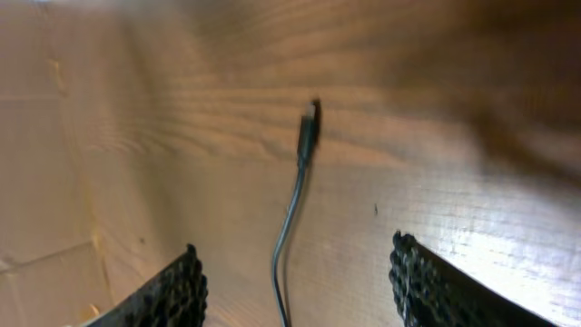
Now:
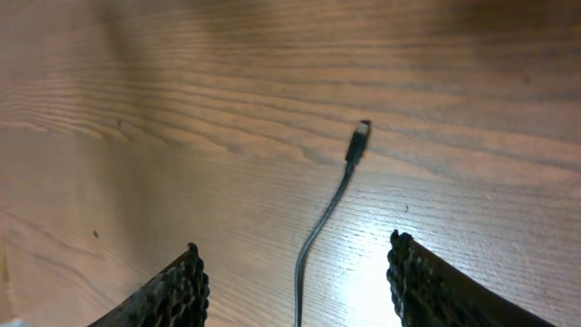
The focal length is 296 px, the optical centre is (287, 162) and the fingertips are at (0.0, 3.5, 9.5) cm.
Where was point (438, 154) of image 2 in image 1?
[402, 134]
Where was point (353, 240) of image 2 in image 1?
[323, 246]
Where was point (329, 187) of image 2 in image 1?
[292, 187]
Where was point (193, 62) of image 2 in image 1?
[182, 65]
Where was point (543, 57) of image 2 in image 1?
out of view
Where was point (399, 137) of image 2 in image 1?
[354, 117]
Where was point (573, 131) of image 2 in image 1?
out of view
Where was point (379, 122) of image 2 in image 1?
[330, 100]
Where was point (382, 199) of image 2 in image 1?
[347, 198]
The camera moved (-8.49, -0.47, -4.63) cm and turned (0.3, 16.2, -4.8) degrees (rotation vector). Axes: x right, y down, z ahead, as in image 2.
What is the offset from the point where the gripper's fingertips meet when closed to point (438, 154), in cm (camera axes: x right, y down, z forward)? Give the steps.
Same point in image 1: (402, 134)
Lens distortion: small
Without the rotation = (402, 134) rotated by (-0.3, -16.2, 4.8) degrees = (315, 143)
Disparity in x = 315 - 438 = -123 px
Pixels from centre = 315 - 287 = 28 px
Depth = (focal length · move right - pixels from centre · move ahead) / disparity = (296 · (-8.49) - 28 · (-4.63)) / (-123) = (-2513.04 - (-129.64)) / (-123) = -2383.4 / (-123) = 19.4 cm
Right of the camera = (x - centre x) · depth / focal length = (438 - 287) · 19.4 / 296 = 9.9 cm
Down from the camera = (y - centre y) · depth / focal length = (154 - 162) · 19.4 / 296 = -0.5 cm
From the fingertips = (right, down, depth) - fingertips = (9.9, -0.5, 19.4) - (0.0, 3.5, 9.5) = (9.9, -4.0, 9.9) cm
Between the fingers? no
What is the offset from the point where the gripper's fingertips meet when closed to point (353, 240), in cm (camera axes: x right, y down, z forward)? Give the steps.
Same point in image 1: (323, 246)
Lens distortion: small
Without the rotation = (323, 246) rotated by (-0.3, -16.2, 4.8) degrees = (231, 248)
Disparity in x = 231 - 353 = -122 px
Pixels from centre = 231 - 287 = -56 px
Depth = (focal length · move right - pixels from centre · move ahead) / disparity = (296 · (-8.49) - (-56) · (-4.63)) / (-122) = (-2513.04 - 259.28) / (-122) = -2772.32 / (-122) = 22.7 cm
Right of the camera = (x - centre x) · depth / focal length = (353 - 287) · 22.7 / 296 = 5.1 cm
Down from the camera = (y - centre y) · depth / focal length = (240 - 162) · 22.7 / 296 = 6.0 cm
From the fingertips = (right, down, depth) - fingertips = (5.1, 6.0, 22.7) - (0.0, 3.5, 9.5) = (5.1, 2.5, 13.2) cm
Between the fingers? no
